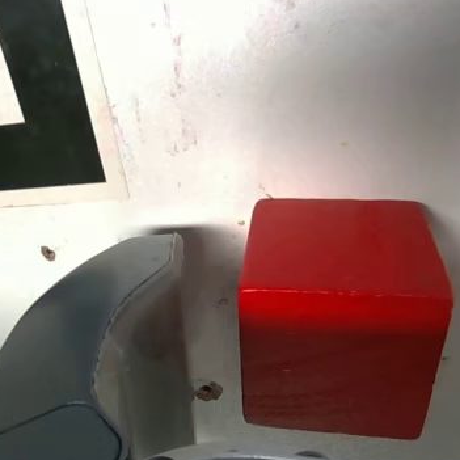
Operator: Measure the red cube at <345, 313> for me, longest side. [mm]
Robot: It's 56 mm long.
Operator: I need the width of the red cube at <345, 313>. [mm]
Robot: Probably around 40 mm.
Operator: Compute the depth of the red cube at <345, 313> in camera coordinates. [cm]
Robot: Maybe 10.0 cm.
